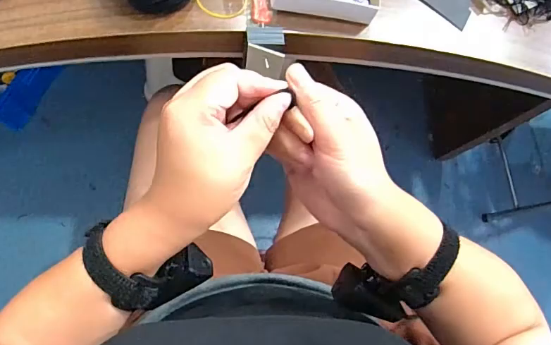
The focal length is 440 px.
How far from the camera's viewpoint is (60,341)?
27.4 centimetres

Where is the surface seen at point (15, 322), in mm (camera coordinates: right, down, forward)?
(-199, 115, 279)

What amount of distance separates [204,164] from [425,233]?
0.172 meters

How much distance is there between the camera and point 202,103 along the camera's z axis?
0.248 m

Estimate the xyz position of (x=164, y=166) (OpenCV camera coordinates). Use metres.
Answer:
(-0.067, -0.004, 0.258)

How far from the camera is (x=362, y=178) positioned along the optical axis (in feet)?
0.942

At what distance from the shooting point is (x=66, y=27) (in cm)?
35.3

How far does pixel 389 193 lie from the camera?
0.297 metres

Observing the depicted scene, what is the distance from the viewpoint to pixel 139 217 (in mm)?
269

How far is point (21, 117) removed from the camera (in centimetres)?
99.9

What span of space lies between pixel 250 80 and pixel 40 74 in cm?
97.0

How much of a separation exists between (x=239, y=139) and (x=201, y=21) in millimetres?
164

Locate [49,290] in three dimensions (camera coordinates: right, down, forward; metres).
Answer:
(-0.172, 0.089, 0.292)

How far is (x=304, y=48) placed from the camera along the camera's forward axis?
1.416 ft

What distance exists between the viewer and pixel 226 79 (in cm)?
25.6
